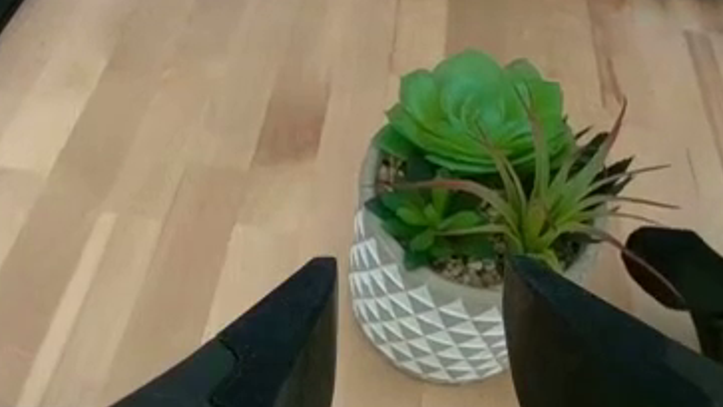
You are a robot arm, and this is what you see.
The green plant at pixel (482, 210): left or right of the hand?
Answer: right
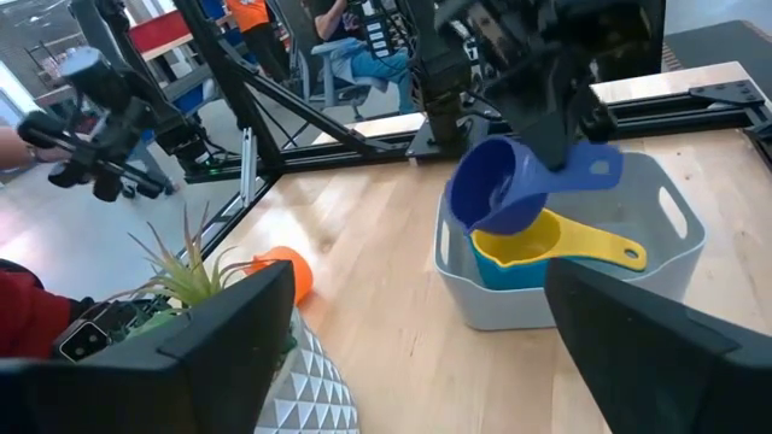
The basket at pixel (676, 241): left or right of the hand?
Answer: right
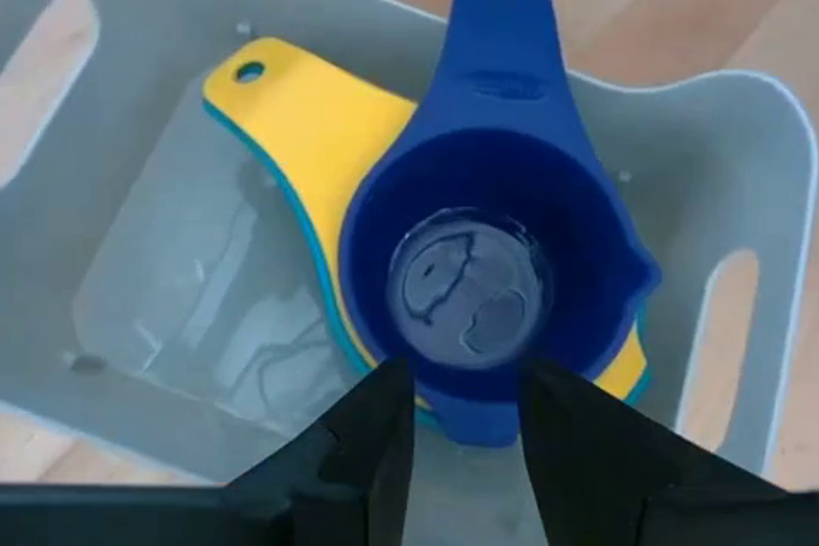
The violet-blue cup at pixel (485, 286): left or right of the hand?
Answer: right
